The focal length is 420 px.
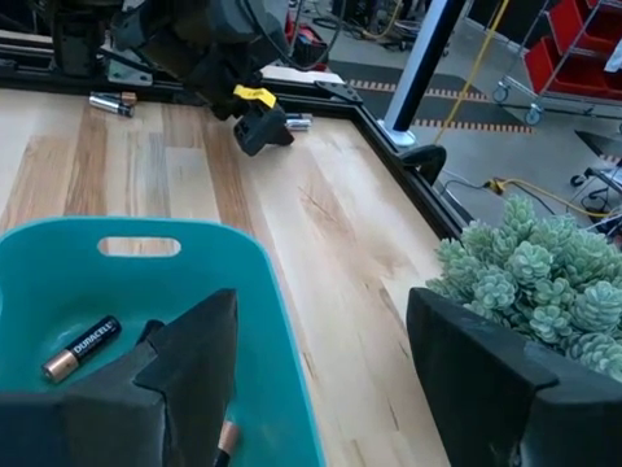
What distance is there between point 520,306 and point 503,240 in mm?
47

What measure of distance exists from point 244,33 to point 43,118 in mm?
241

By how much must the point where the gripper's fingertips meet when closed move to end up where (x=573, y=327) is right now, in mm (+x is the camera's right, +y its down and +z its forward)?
(125, 27, 103)

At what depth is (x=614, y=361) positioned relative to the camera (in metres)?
0.192

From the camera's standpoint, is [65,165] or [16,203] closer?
[16,203]

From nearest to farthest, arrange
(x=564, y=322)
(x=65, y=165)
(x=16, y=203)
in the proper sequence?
(x=564, y=322)
(x=16, y=203)
(x=65, y=165)

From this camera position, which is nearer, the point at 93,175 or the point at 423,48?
the point at 93,175

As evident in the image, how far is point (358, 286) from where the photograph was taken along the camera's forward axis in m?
0.364

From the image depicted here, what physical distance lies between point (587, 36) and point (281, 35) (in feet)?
12.293

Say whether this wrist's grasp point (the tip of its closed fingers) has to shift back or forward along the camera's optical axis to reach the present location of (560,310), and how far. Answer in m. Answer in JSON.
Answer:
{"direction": "forward", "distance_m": 0.107}

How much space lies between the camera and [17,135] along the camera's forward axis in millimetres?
393

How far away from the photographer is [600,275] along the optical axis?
8.97 inches

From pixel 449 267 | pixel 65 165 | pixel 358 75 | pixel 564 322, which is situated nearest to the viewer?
pixel 564 322

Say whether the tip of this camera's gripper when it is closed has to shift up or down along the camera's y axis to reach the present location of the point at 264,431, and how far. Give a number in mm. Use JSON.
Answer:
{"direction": "down", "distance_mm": 82}

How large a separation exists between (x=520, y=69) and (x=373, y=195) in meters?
4.183

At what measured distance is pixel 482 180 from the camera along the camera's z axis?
8.603ft

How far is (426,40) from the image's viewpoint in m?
2.361

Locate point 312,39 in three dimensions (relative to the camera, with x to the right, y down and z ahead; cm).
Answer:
(0.6, -114.5, 248.4)

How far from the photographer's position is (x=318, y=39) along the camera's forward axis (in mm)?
2528

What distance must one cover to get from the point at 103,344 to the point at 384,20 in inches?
198.41

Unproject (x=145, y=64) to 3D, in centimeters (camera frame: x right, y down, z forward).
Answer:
(-21.1, -21.5, 51.8)

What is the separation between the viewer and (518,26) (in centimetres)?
417.4

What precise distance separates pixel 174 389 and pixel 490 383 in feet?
0.166

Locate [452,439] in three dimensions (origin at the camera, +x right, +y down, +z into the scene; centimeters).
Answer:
(2.8, 4.1, 8.4)

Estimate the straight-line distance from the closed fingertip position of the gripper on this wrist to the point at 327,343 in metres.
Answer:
0.208

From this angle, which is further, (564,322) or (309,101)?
(309,101)

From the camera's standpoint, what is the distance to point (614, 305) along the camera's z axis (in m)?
0.202
